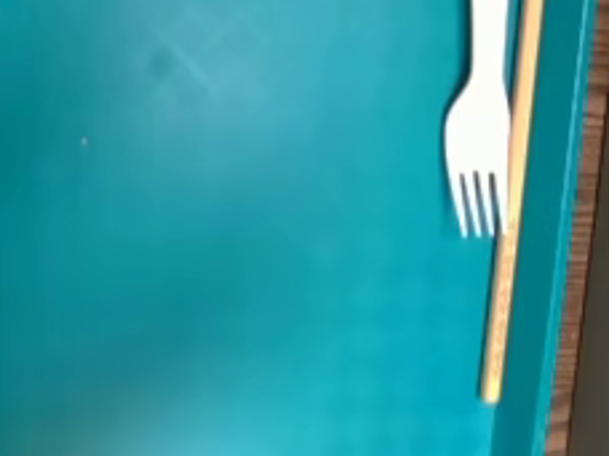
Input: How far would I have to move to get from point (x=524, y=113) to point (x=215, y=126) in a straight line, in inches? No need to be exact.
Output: roughly 4 inches
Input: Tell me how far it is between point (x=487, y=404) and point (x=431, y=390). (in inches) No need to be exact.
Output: roughly 1 inch
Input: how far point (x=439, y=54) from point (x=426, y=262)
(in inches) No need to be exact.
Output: roughly 3 inches
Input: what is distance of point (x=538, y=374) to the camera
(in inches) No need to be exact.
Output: roughly 13 inches
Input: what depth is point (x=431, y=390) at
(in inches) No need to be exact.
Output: roughly 13 inches
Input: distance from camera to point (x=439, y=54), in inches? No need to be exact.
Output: roughly 12 inches
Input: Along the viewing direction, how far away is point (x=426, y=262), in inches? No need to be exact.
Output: roughly 13 inches
